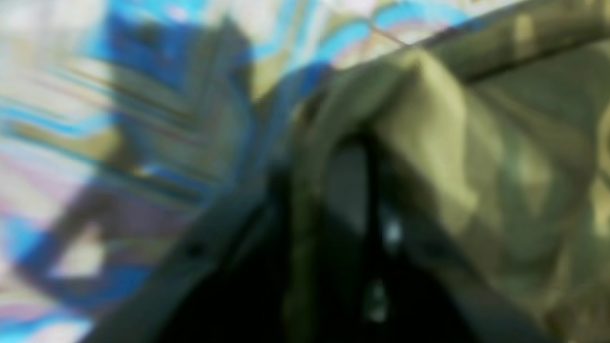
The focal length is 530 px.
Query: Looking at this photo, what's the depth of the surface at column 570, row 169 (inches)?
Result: ~6.0 inches
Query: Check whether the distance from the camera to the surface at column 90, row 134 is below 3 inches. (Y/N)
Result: N
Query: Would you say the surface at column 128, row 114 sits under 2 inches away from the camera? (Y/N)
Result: N
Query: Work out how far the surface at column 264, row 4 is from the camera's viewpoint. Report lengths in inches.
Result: ~5.9 inches
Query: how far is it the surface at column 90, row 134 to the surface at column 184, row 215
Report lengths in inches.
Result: ~1.4 inches
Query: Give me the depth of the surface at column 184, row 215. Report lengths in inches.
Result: ~6.4 inches
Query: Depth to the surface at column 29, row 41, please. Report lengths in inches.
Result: ~5.7 inches
